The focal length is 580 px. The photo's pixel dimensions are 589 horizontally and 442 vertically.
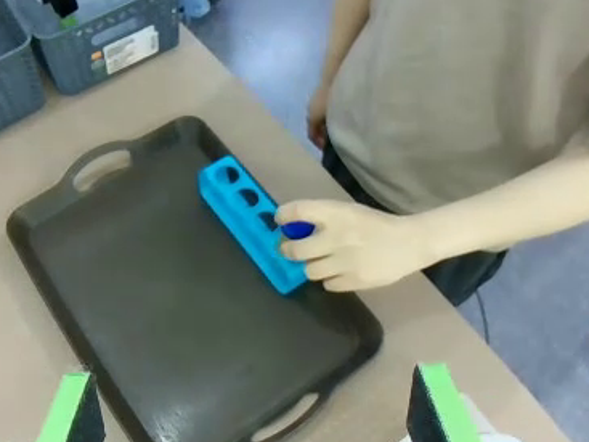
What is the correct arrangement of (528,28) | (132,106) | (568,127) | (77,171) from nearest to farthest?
(528,28) < (568,127) < (77,171) < (132,106)

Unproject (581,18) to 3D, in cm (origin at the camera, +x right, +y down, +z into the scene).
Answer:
(25.5, -17.5, 44.9)

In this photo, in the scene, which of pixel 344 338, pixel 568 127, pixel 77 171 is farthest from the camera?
pixel 77 171

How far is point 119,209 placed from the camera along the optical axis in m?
0.69

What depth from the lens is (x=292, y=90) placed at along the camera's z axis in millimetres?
2038

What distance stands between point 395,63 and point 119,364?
17.80 inches

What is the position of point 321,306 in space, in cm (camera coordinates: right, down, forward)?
(3.1, 9.6, 65.4)

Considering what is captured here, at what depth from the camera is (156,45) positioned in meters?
0.81

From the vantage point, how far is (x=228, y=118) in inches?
30.80

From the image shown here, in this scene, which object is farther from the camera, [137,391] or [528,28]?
[137,391]

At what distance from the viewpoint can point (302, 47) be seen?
2.16 meters

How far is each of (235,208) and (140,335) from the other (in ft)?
0.58

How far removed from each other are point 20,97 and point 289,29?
1623 millimetres

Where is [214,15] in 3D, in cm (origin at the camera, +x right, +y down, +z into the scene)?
(-31.0, -81.6, 220.3)

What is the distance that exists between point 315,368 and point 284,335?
5.0 centimetres

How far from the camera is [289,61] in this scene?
210.6 centimetres

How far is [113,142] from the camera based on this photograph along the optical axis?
706 mm

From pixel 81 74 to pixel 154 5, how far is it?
0.466 feet

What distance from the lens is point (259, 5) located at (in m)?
2.25

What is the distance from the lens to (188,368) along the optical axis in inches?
23.84

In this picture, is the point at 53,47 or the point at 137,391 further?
the point at 53,47

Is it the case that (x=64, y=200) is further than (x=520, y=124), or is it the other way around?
(x=64, y=200)

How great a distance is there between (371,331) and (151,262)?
0.26 m
